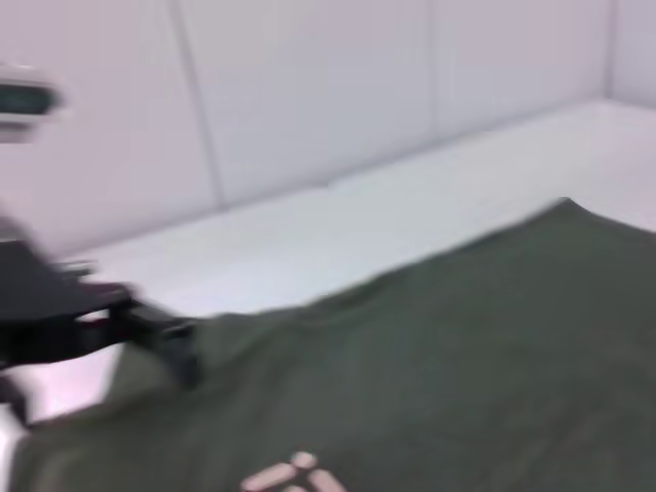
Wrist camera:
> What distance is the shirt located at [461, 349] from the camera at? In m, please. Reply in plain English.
Looking through the camera, the shirt located at [461, 349] is about 0.55 m away.
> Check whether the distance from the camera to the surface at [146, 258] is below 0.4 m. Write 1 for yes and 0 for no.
0
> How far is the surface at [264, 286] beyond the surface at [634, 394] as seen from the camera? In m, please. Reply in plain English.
Relative to the surface at [634, 394], the surface at [264, 286] is further back by 0.22 m.
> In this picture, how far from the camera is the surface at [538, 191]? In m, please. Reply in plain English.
Seen from the camera, the surface at [538, 191] lies at a depth of 0.85 m.
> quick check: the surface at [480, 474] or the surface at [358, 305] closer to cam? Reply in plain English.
When the surface at [480, 474] and the surface at [358, 305] are compared by distance to the camera, the closer is the surface at [480, 474].
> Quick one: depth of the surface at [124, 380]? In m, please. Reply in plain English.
The surface at [124, 380] is at a depth of 0.57 m.
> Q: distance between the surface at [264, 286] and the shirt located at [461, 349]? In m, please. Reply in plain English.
The real-world distance between the surface at [264, 286] and the shirt located at [461, 349] is approximately 0.24 m.
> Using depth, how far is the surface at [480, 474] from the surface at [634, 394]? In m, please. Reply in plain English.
A straight line from the surface at [480, 474] to the surface at [634, 394] would be 0.15 m long.
